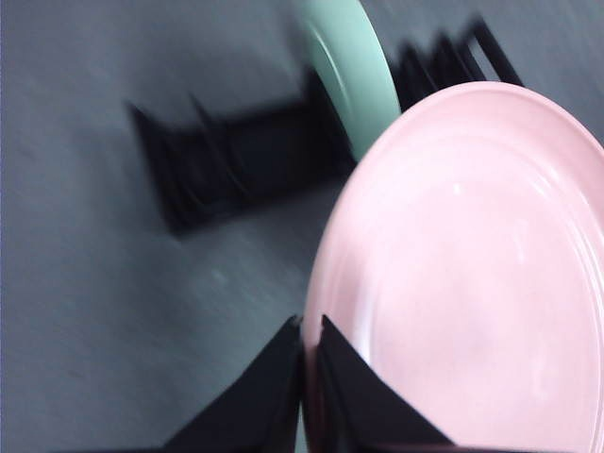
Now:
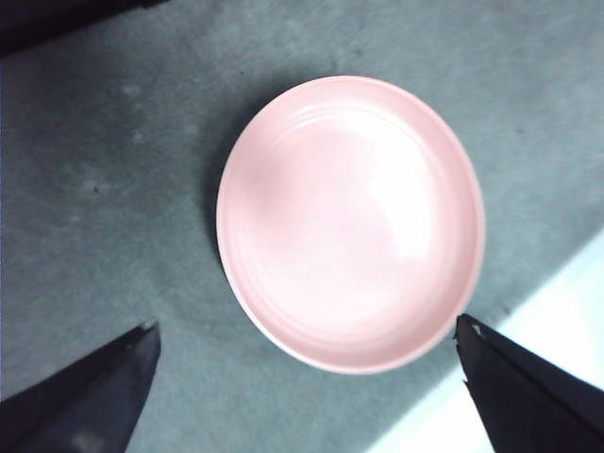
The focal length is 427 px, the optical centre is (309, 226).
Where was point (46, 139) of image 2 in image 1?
[275, 251]
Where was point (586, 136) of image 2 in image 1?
out of view
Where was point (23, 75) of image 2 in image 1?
[268, 214]
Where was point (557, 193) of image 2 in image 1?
out of view
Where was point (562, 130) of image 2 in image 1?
out of view
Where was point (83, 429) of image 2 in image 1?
on the gripper
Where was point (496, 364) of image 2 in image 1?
on the gripper
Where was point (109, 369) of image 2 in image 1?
on the gripper
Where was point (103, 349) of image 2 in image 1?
on the gripper
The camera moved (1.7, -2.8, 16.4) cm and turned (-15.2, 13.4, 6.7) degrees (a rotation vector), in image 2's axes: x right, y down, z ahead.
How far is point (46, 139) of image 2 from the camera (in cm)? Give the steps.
Same point in image 1: (275, 251)
Lens distortion: small
Without the rotation = (275, 251) rotated by (15.2, -13.4, -6.7) degrees = (165, 145)
Parallax in x = 165 - 46 = 119 px
Pixels from centre = 165 - 309 = -144 px
Depth = (focal length · move right - pixels from centre · move ahead) / parallax = (427 · 1.7 - (-144) · 16.4) / 119 = (725.9 - (-2361.6)) / 119 = 3087.5 / 119 = 25.9 cm
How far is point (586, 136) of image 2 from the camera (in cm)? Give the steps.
Same point in image 1: out of view, so can't triangulate
Depth ≈ 41.5 cm
